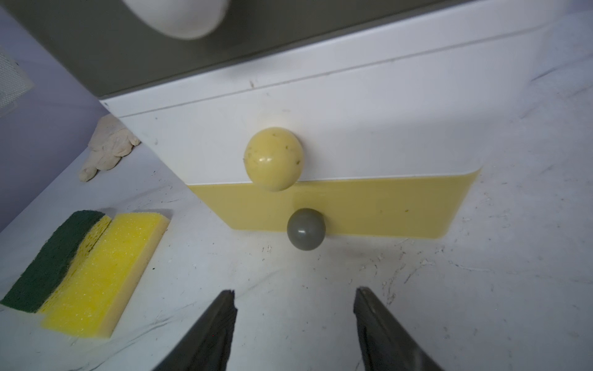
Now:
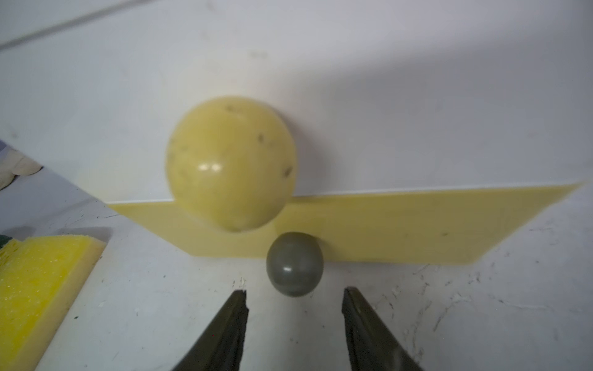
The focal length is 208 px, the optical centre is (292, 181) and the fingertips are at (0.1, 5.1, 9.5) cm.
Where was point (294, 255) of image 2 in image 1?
[306, 223]
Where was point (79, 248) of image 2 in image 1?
[154, 221]
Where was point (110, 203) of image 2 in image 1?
[189, 185]
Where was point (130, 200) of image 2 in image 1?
[203, 183]
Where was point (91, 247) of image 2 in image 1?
[161, 221]
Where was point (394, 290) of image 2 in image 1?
[379, 256]
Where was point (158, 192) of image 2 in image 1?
[221, 178]
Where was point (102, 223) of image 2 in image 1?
[165, 206]
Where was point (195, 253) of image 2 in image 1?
[235, 227]
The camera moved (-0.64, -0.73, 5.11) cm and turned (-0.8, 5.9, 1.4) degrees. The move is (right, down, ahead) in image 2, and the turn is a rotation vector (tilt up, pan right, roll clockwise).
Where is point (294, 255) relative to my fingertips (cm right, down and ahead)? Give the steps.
Match in image 1: (306, 223)
Lens distortion: small
With the camera's turn undone = (306, 223) rotated by (0.8, -5.9, -1.4) degrees = (286, 220)
Parallax in y = 220 - 255 = -35 px
Pixels from centre = 220 - 181 = 39 px
Depth = (focal length * move down - pixels from centre * move ahead) / parallax = (208 * (-0.73) - 39 * 5.11) / (-35) = (-151.84 - 199.29) / (-35) = -351.13 / (-35) = 10.0 cm
Right of the camera ~ 0.1 cm
Down from the camera ~ 3.3 cm
From the fingertips = (right, down, depth) - fingertips = (0.1, 3.3, 10.0) - (0.1, 5.1, 9.5) = (0.0, -1.8, 0.5) cm
Between the fingers? maybe
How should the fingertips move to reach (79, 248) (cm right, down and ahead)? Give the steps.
Match in image 1: (154, 221)
Lens distortion: small
With the camera's turn undone = (154, 221) rotated by (0.8, -5.9, -1.4) degrees = (122, 225)
Parallax in x = 122 - 79 = 43 px
Pixels from centre = 122 - 292 = -170 px
Depth = (focal length * move right - pixels from centre * move ahead) / parallax = (208 * (-0.64) - (-170) * 5.11) / 43 = (-133.12 - (-868.7)) / 43 = 735.58 / 43 = 17.1 cm
Right of the camera ~ -17.6 cm
Down from the camera ~ 5.2 cm
From the fingertips = (right, down, depth) - fingertips = (-17.6, 5.2, 17.1) - (0.1, 5.1, 9.5) = (-17.7, 0.1, 7.6) cm
Between the fingers? no
